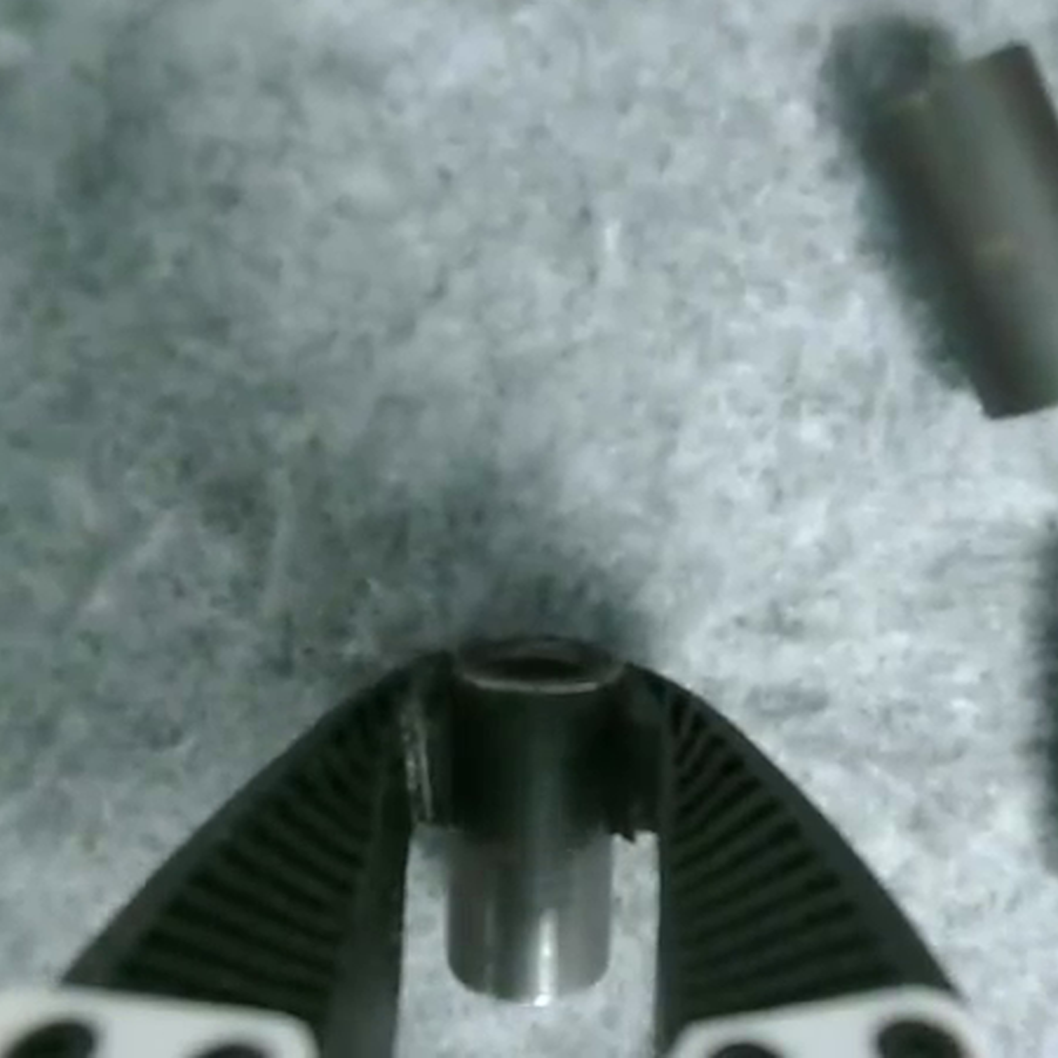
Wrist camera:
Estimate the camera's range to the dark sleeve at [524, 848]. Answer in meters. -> 0.108 m
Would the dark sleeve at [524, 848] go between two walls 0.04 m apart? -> yes
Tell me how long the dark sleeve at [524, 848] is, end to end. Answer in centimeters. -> 3.7 cm
